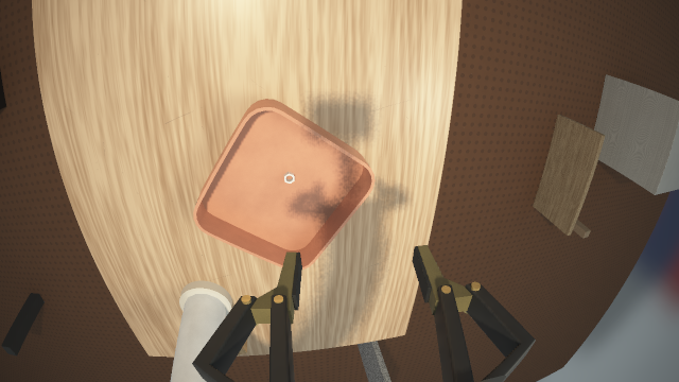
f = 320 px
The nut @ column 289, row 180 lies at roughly 40.9 centimeters from the camera.
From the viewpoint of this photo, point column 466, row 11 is 121.0 centimeters away.
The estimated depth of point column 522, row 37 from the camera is 130.8 centimeters.
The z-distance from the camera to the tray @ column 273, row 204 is 42.5 centimeters.
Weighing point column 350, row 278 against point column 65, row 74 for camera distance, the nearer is point column 65, row 74.
